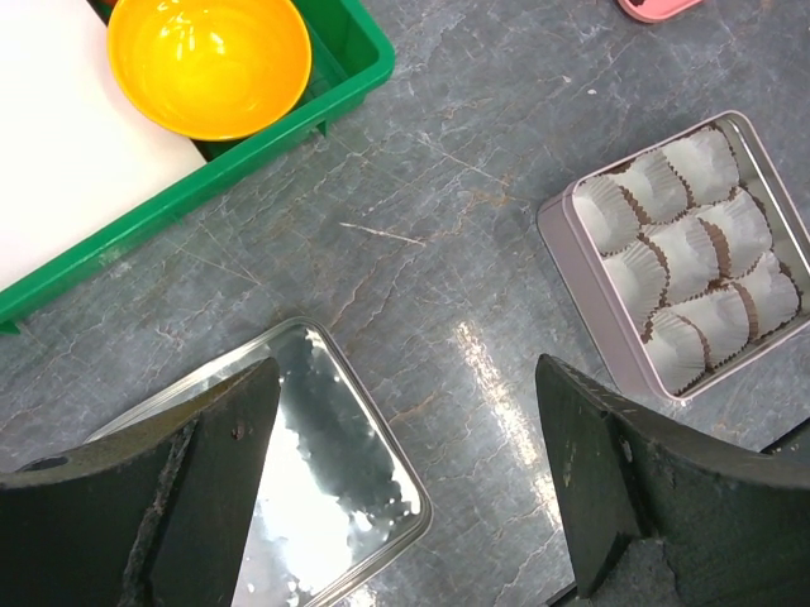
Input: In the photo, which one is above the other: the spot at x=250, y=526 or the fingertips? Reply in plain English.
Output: In the photo, the fingertips are above the spot at x=250, y=526.
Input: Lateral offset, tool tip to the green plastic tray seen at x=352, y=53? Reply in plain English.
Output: Seen from the wrist camera, the green plastic tray seen at x=352, y=53 is offset from the fingertips by 42mm to the left.
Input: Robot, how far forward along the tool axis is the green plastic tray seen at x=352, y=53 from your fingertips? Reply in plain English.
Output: For the fingertips to be even with the green plastic tray seen at x=352, y=53, the arm must advance 295mm.
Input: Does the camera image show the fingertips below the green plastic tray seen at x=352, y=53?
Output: Yes.
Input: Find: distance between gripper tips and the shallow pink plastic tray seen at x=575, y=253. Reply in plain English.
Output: The separation between the fingertips and the shallow pink plastic tray seen at x=575, y=253 measures 271mm.
